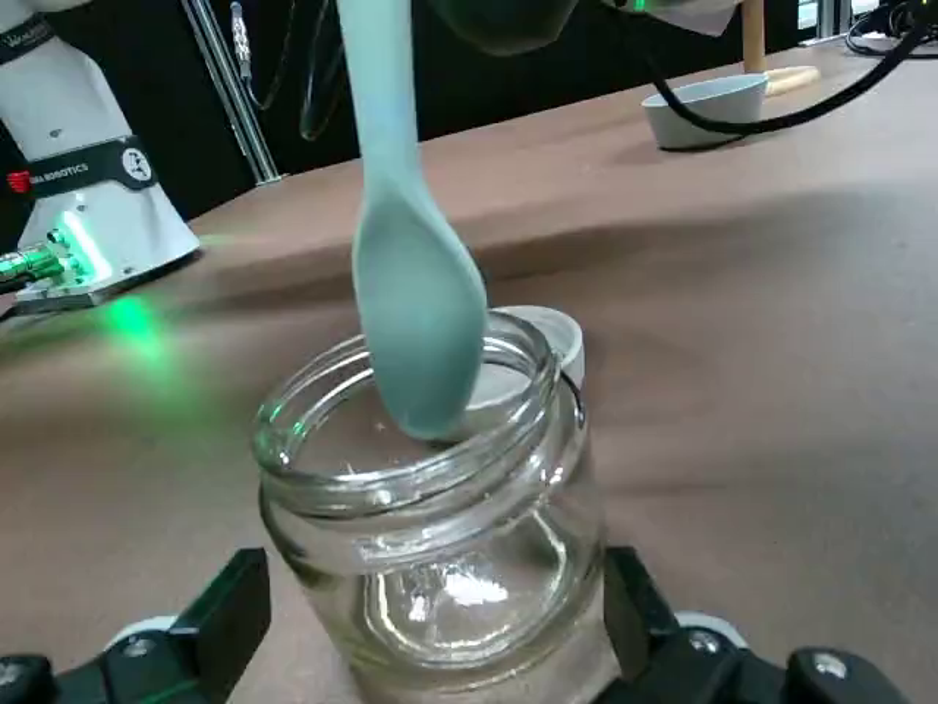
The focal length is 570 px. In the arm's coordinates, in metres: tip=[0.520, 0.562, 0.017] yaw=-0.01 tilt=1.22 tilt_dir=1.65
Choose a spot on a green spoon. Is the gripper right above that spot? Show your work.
Green spoon: pixel (418, 279)
Where the gripper would land: (457, 599)
Error right in the picture: about 0.013 m, after correcting for the viewing angle (in raw pixels, the point is left of the landing spot)
Error up in the picture: about 0.020 m
Picture right, in the arm's axes = (cos(yaw), sin(yaw)) = (cos(-0.01), sin(-0.01)) = (1.000, -0.010)
Picture up, in the arm's axes = (-sin(yaw), cos(yaw)) = (0.010, 1.000)
Move = error right * picture right + error up * picture up = 0.013 * (1.000, -0.010) + 0.020 * (0.010, 1.000) = (0.013, 0.020) m
Target = tip + move = (0.520, 0.562) + (0.013, 0.020) = (0.533, 0.582) m
Length of the move = sqrt(0.013^2 + 0.020^2) = 0.024 m
Lined up (within 0.02 m)? 0.024 >= 0.02, so no
